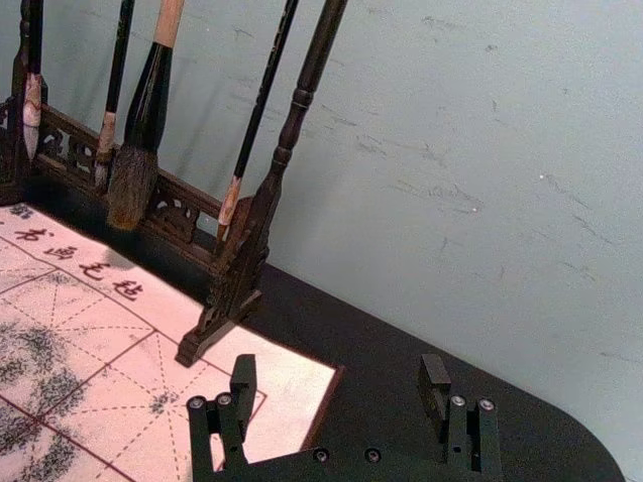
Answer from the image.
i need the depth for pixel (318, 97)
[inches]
Around 15.2 inches
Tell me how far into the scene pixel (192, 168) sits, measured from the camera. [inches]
Around 17.6 inches
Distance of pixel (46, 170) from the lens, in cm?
Around 35.6 centimetres
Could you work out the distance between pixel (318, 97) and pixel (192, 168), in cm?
Around 16.6 centimetres
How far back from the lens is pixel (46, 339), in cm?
Around 26.7 centimetres
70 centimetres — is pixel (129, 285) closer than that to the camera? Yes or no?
Yes
